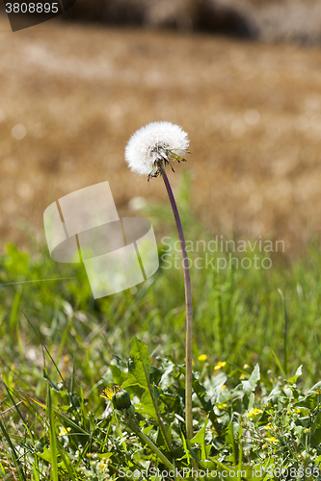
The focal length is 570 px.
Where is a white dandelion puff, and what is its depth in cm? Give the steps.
Position in the image: (155, 147)
Edges: (127, 163), (185, 132)
Size in the image = sqrt((185 - 127)**2 + (163 - 132)**2) = 66 px
True size ~ 4.4 cm
Depth = focal length * true size / size in the image = 570 * 4.4 / 66 = 38.0 cm
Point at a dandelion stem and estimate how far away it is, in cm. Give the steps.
Position in the image: (188, 310)
Edges: (161, 165), (192, 437)
Size in the image = sqrt((192 - 161)**2 + (437 - 165)**2) = 274 px
True size ~ 18.8 cm
Depth = focal length * true size / size in the image = 570 * 18.8 / 274 = 39.1 cm
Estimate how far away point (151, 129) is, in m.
0.389
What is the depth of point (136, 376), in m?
0.422
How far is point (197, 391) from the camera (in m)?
0.462
